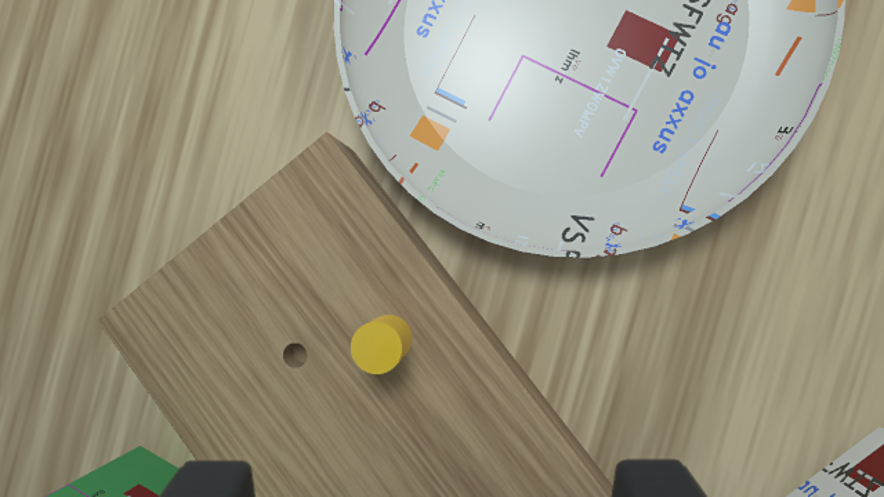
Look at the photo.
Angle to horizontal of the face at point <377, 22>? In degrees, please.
27

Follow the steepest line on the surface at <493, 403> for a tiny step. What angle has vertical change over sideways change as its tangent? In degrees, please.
0

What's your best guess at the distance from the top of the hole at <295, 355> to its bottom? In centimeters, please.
0.8

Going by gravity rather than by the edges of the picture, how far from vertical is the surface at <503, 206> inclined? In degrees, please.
64

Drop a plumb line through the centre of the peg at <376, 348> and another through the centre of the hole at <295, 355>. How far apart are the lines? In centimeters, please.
3.0

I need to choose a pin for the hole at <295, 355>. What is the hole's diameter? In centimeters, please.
0.8

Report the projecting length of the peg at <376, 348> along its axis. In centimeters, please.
1.7

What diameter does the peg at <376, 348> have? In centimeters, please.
1.4

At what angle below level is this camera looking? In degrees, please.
84

